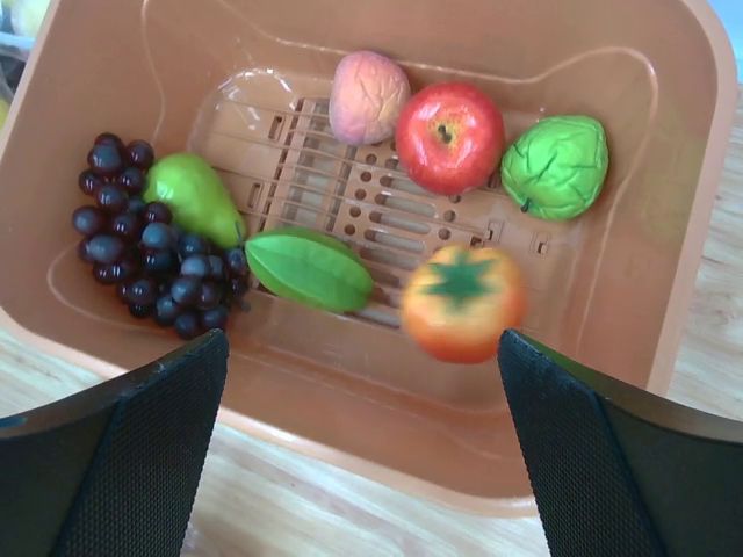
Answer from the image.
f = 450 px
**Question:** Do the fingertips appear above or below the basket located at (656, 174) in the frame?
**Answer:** below

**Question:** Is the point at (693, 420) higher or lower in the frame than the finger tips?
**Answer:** lower

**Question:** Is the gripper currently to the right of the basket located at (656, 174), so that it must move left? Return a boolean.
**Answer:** false

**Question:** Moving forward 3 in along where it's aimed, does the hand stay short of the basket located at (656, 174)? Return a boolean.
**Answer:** true

